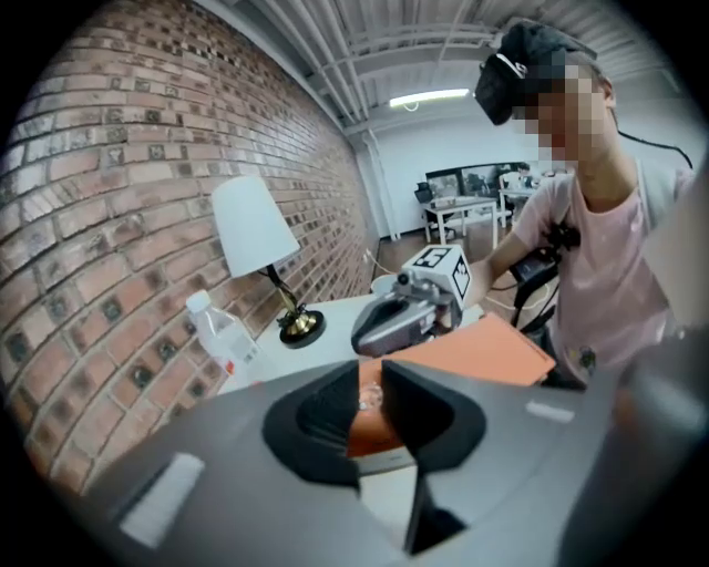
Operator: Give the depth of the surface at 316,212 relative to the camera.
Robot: 90.9 centimetres
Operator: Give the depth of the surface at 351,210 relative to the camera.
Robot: 163.4 centimetres
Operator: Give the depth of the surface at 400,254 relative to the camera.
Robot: 232.5 centimetres
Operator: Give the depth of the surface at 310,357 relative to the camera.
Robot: 31.8 centimetres
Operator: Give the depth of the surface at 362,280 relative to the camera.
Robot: 155.1 centimetres
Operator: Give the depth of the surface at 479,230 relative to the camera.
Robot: 226.1 centimetres
